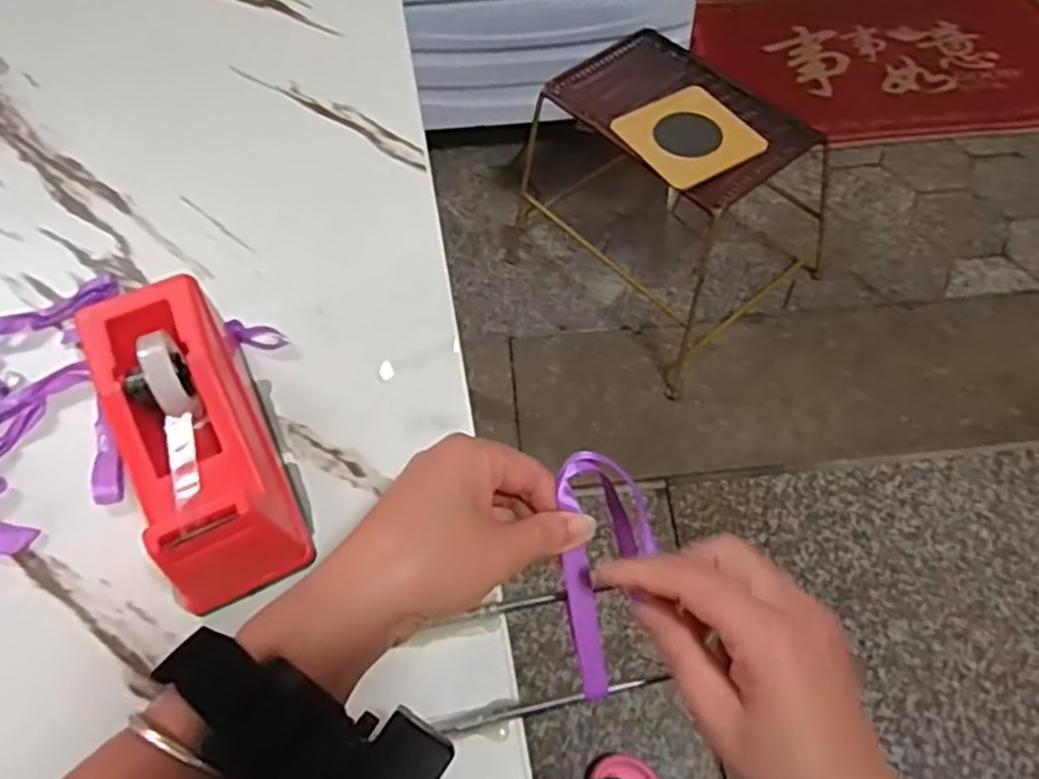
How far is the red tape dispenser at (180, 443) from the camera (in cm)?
36.0
